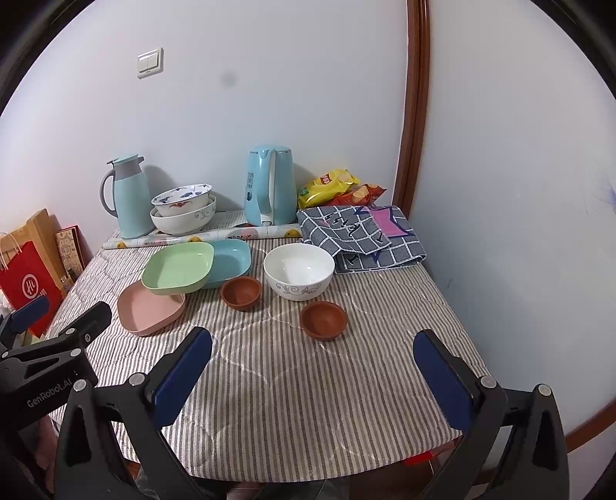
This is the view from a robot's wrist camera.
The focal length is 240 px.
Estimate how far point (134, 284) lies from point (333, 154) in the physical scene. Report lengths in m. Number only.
0.641
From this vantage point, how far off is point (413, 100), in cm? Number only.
55.5
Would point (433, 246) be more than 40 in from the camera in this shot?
Nope.
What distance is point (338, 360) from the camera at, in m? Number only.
0.323
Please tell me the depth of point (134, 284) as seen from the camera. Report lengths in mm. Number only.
382
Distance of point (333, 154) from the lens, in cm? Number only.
67.5
